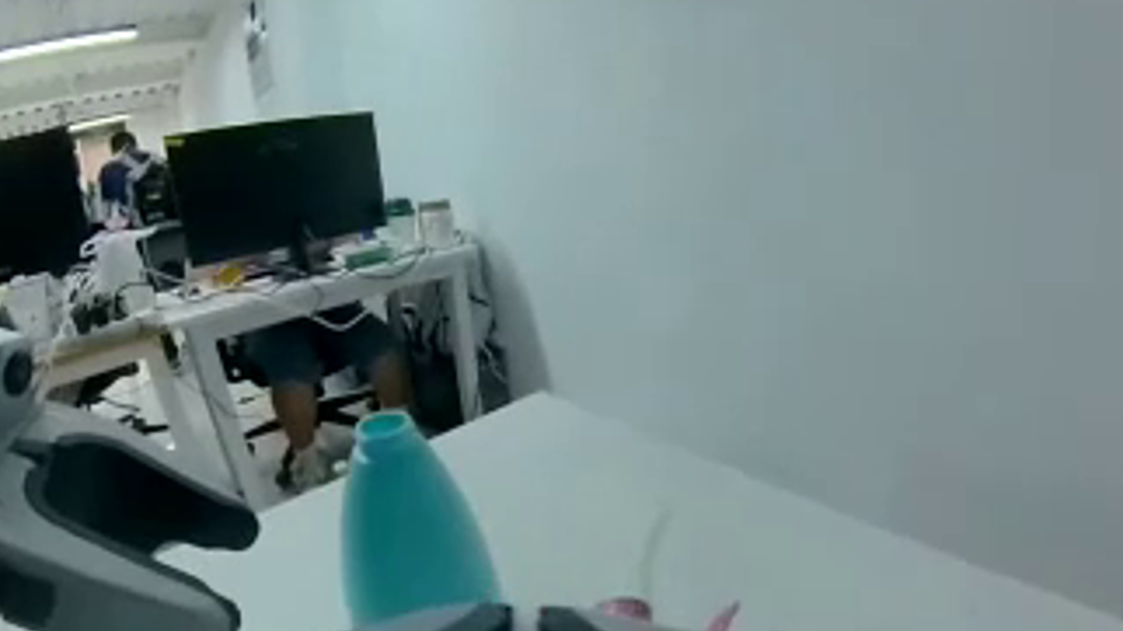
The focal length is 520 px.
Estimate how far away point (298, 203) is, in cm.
143.7
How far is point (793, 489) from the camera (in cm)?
114.2
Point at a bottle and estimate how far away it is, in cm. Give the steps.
Position in the image: (416, 552)
Edges: (342, 523), (466, 502)
Span in the image = sqrt((466 - 342)**2 + (523 - 502)**2) = 126 px
Physical span ~ 5.7 cm
Depth = focal length * physical span / span in the image = 520 * 5.7 / 126 = 23.5 cm
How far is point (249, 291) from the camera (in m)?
1.307
